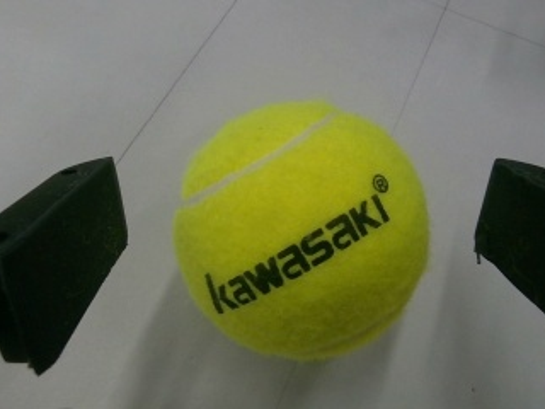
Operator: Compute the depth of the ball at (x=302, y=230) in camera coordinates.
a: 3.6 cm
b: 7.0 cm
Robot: b: 7.0 cm
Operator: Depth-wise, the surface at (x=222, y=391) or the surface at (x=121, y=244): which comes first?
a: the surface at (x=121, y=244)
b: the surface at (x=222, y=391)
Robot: a: the surface at (x=121, y=244)
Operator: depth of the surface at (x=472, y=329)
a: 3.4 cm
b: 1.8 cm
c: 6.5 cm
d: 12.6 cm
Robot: d: 12.6 cm
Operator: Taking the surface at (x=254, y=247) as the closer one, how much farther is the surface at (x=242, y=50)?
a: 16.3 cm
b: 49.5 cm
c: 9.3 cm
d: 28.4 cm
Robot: c: 9.3 cm
